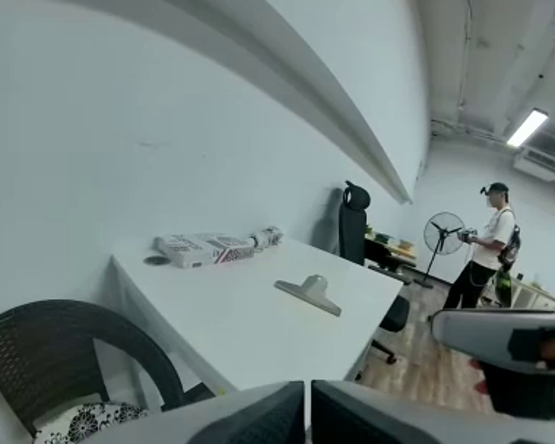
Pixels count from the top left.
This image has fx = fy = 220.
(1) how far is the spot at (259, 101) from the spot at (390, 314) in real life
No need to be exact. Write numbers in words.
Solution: one hundred thirty-one centimetres
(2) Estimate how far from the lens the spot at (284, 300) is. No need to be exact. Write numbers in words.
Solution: forty-seven centimetres
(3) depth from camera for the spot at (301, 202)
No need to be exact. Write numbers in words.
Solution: one hundred twenty centimetres
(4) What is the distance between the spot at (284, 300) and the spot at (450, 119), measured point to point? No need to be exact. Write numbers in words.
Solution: four hundred eighty-seven centimetres
